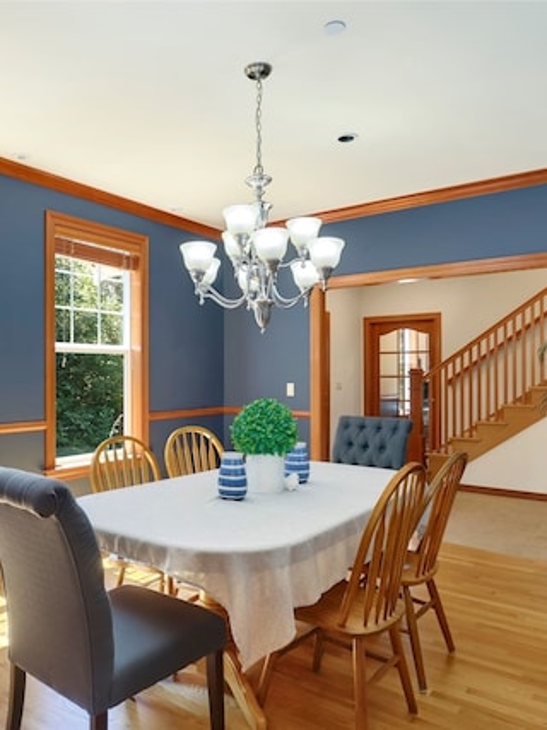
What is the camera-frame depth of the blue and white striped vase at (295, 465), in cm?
288.5
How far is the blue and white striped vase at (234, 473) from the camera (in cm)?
245.3
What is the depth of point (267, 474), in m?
2.607
